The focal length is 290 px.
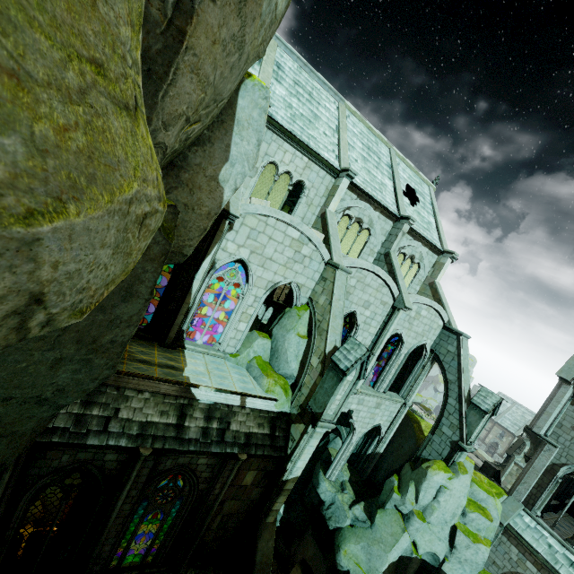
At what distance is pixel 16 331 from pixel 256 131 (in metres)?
8.12

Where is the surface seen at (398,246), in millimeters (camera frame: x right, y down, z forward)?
(7641, -2793, 19641)

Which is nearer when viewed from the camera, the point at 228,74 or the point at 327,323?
the point at 228,74

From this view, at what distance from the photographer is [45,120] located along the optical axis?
82 centimetres

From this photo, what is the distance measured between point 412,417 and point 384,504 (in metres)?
6.50

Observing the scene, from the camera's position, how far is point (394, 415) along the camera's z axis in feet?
69.7

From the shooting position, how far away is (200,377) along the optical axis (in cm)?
1139

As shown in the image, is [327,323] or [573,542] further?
[573,542]

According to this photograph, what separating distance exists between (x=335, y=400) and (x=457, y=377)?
1181cm

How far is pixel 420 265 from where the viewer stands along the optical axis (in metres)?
22.5

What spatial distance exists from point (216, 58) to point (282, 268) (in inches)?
361

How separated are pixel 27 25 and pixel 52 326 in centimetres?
88

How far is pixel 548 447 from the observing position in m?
17.9

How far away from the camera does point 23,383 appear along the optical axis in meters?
4.83

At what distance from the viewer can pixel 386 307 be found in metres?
17.7

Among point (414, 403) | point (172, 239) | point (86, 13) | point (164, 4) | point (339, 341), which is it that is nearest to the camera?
point (86, 13)

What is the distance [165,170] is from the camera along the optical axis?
657 cm

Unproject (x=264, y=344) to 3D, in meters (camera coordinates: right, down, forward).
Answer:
(-1.14, 2.88, 14.31)

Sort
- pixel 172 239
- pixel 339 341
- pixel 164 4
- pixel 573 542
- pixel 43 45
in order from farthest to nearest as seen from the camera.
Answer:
1. pixel 573 542
2. pixel 339 341
3. pixel 172 239
4. pixel 164 4
5. pixel 43 45

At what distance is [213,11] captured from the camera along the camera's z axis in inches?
188

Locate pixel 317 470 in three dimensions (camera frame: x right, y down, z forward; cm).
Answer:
(228, 1393, 2180)

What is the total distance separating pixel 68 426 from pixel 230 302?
66.6ft
